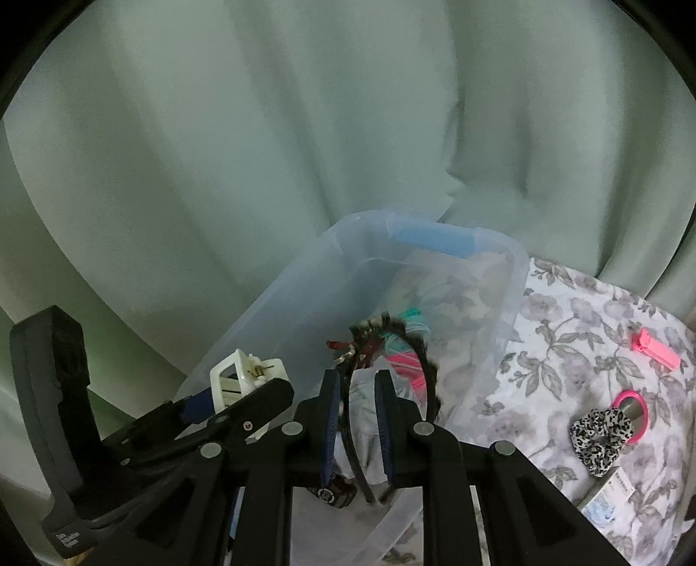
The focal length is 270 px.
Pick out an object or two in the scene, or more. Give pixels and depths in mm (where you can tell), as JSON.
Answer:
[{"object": "leopard-print scrunchie", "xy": [598, 436]}, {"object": "blue handle strip", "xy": [435, 240], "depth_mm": 257}, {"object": "pink clip", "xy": [655, 348]}, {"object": "black toothed headband", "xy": [418, 348]}, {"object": "floral cloth", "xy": [579, 331], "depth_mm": 276}, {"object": "small printed packet", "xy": [609, 496]}]

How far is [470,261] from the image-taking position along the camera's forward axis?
0.805 feet

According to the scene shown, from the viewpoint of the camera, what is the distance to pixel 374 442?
0.19 m

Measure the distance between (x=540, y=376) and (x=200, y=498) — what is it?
349 millimetres

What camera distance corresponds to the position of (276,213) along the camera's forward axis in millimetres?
296

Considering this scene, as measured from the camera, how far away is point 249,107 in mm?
198

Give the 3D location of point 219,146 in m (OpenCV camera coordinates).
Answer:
(-0.136, -0.162, 0.210)

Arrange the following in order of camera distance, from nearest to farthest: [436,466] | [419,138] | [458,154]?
[436,466] → [419,138] → [458,154]

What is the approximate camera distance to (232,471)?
62 mm

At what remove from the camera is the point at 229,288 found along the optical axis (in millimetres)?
302

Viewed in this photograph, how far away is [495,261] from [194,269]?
0.30 metres

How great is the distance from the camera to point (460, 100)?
0.27m

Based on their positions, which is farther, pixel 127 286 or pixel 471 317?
pixel 471 317

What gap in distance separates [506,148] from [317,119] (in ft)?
0.86

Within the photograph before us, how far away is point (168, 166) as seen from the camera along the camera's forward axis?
0.19 metres

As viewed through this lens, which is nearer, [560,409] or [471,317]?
[560,409]

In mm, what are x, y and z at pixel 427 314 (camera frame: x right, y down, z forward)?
(108, 12, 379)

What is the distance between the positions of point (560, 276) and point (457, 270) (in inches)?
9.52
